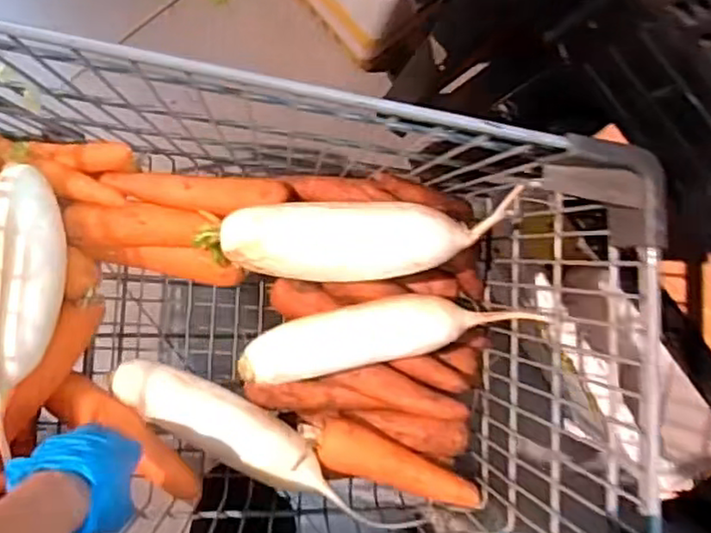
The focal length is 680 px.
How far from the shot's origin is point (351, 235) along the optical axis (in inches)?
24.32

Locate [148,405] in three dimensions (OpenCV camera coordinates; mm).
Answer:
(-210, 140, 687)

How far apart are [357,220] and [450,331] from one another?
137mm

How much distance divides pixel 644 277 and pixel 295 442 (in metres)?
0.356

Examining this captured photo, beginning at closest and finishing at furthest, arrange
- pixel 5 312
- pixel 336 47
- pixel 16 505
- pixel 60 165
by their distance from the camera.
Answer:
1. pixel 16 505
2. pixel 5 312
3. pixel 60 165
4. pixel 336 47

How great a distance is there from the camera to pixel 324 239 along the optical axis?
24.42 inches

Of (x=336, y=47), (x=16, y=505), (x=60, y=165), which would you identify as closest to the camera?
(x=16, y=505)

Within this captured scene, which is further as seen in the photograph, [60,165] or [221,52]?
[221,52]

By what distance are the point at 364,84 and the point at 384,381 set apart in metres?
0.600

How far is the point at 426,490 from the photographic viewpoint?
0.685 meters

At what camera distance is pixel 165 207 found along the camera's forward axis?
0.670m

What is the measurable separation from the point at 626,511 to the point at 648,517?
0.025 m

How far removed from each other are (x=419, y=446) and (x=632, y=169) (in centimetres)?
37.2

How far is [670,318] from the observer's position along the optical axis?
0.658 metres

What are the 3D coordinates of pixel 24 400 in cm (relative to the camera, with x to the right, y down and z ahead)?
(-31.2, 12.6, 62.8)

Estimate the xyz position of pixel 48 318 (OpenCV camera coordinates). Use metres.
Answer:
(-0.284, 0.048, 0.612)

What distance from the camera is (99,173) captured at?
668mm

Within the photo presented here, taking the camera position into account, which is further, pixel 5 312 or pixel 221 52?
pixel 221 52

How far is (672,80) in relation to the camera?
438 millimetres

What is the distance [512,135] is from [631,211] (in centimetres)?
10.9

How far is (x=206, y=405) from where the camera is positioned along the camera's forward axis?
2.250 ft

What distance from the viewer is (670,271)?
658 mm
